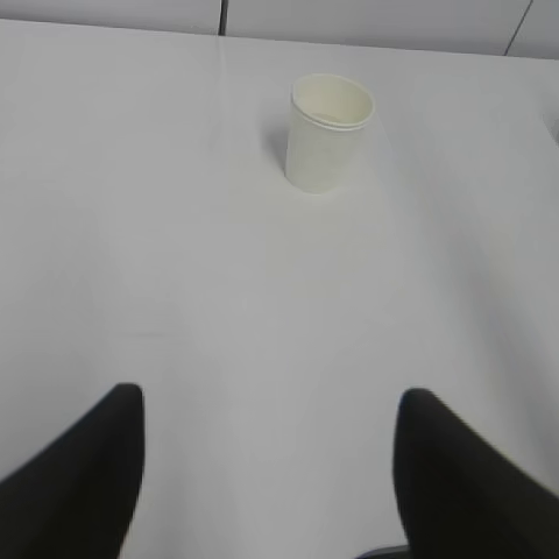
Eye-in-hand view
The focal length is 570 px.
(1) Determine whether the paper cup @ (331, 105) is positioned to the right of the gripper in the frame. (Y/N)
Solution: Y.
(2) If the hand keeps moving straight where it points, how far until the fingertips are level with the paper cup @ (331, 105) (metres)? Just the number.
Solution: 0.424
